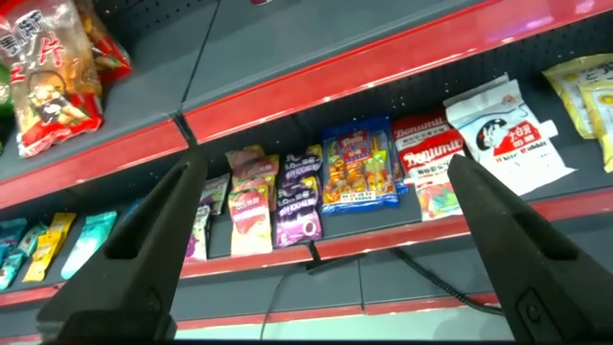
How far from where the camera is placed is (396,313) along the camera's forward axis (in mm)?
935

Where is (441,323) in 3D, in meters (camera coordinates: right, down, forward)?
(0.376, 0.400, 0.881)

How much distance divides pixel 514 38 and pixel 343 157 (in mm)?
465

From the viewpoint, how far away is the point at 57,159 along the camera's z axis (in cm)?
46.2

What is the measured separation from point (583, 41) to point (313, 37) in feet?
2.017

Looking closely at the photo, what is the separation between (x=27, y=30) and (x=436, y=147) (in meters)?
0.707

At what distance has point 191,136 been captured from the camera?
0.402 meters

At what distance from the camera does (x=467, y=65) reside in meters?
0.662

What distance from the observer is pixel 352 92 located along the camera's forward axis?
1.056ft

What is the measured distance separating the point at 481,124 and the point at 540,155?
11.3 cm

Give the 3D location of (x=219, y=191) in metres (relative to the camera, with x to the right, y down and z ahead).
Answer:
(-0.237, 0.031, 0.867)

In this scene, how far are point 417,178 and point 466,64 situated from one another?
0.269 meters

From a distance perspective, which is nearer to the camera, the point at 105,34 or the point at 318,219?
the point at 105,34

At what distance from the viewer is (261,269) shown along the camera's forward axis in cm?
112.2

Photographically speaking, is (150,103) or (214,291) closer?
(150,103)

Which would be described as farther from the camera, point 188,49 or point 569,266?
point 188,49

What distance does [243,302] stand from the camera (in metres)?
1.093

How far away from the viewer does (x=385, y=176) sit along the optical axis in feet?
2.168

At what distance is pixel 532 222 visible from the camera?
0.299 ft

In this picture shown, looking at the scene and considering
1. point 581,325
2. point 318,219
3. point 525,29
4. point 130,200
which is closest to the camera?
point 581,325

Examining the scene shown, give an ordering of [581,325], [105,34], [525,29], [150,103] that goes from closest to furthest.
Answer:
[581,325]
[525,29]
[150,103]
[105,34]

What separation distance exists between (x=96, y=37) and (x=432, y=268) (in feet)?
3.137

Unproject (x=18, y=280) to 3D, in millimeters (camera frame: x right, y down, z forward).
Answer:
(-946, 328, 1040)
